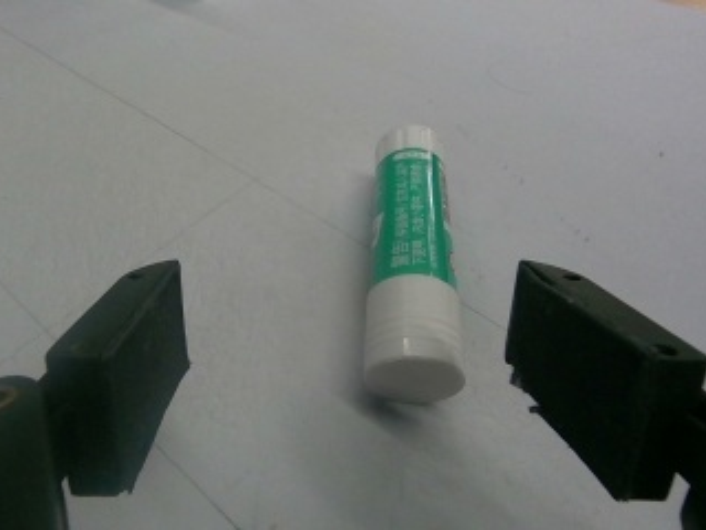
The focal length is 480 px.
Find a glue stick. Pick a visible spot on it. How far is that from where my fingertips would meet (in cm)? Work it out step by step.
Where the fingertips would meet: pixel (341, 301), depth ≈ 11.2 cm
Glue stick: pixel (411, 274), depth ≈ 13.1 cm
Forward = object depth - fingertip depth = 13.1 - 11.2 = 1.9 cm
Right of the fingertips ≈ 2.1 cm
Down from the fingertips ≈ -0.6 cm
Distance = √(forward² + right² + down²) = √(1.9² + 2.1² + (-0.6)²) = 2.9 cm
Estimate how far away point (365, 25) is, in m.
0.28
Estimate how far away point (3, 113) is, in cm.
21.8
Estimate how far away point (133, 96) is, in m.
0.23
